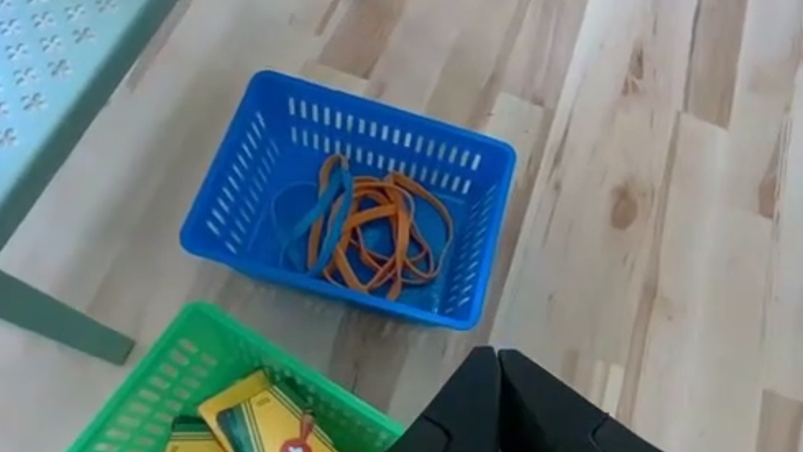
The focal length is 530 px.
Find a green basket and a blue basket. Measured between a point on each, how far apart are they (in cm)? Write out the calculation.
Green basket: pixel (206, 352), depth ≈ 27.1 cm
Blue basket: pixel (301, 122), depth ≈ 31.8 cm
Offset across the image ≈ 13.7 cm
Depth offset = 31.8 - 27.1 = 4.7 cm
Total distance = sqrt(offset across the image^2 + depth offset^2) = sqrt(13.7^2 + 4.7^2) = 14.5 cm
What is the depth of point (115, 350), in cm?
27.7
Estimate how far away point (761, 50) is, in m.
0.435
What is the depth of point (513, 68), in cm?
39.0
